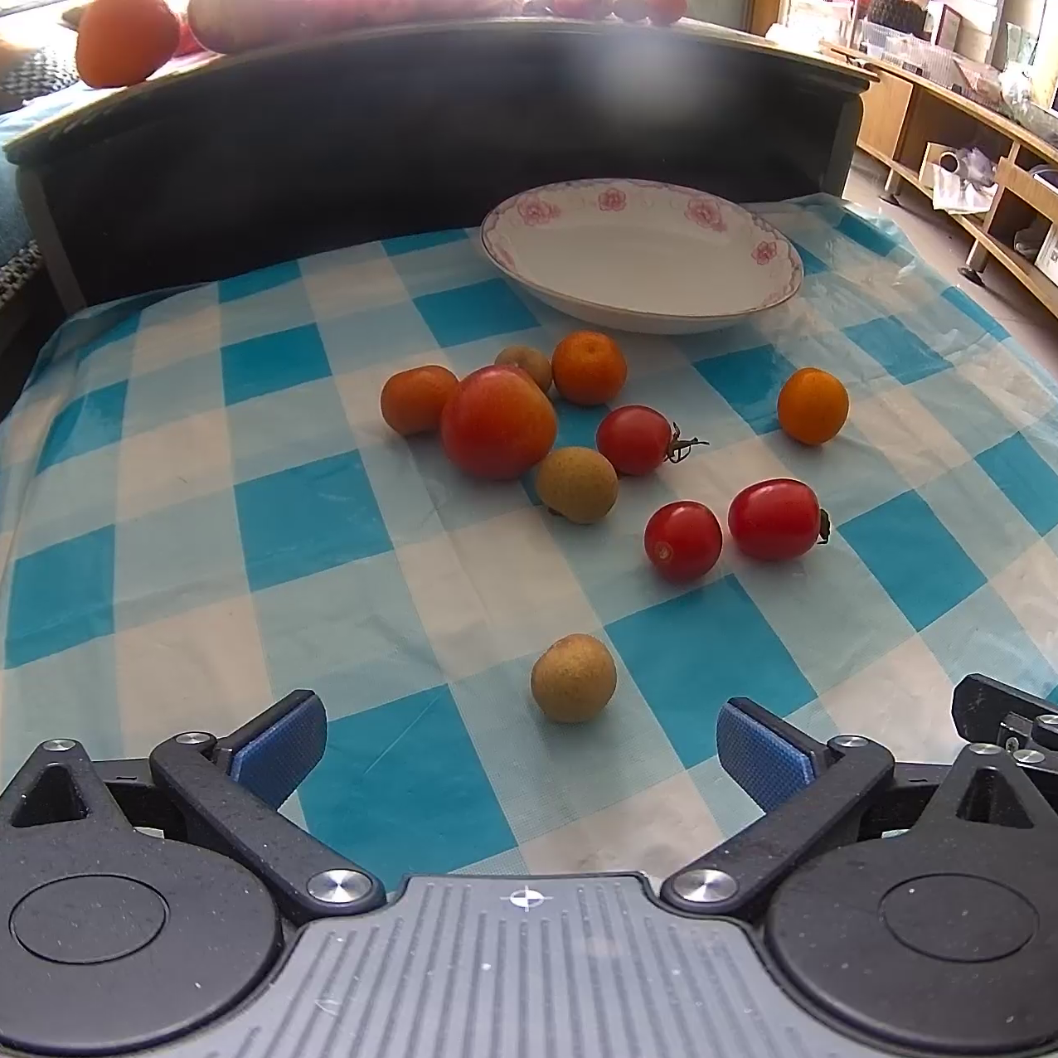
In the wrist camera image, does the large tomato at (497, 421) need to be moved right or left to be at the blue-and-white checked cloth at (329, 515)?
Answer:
left
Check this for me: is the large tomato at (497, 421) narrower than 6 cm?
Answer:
Yes
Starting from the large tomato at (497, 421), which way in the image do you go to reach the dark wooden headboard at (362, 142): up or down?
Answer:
up
